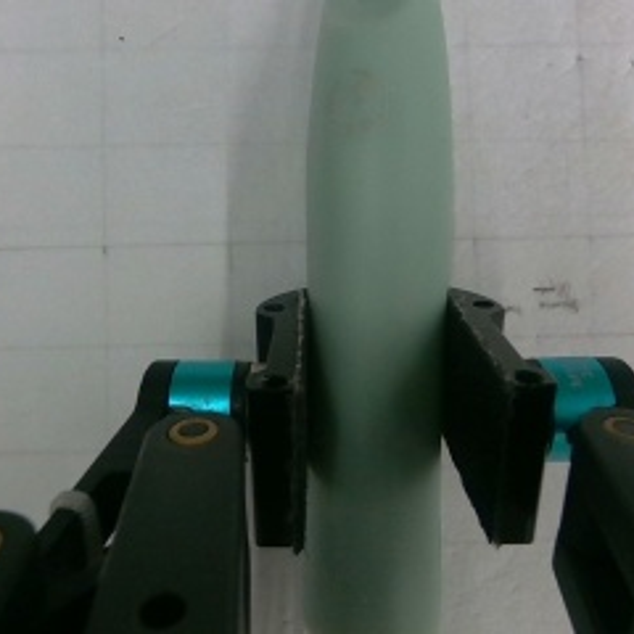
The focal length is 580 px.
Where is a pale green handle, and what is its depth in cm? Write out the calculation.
Pixel: (379, 162)
Edges: (312, 316), (441, 317)
Size in the image = √((441 - 312)² + (317 - 316)²) = 129 px
Actual size ≈ 1.9 cm
Depth = focal length · actual size / size in the image = 580 · 1.9 / 129 = 8.5 cm
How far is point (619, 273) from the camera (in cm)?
11.0
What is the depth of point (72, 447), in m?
0.107
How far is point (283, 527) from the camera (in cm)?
7.3
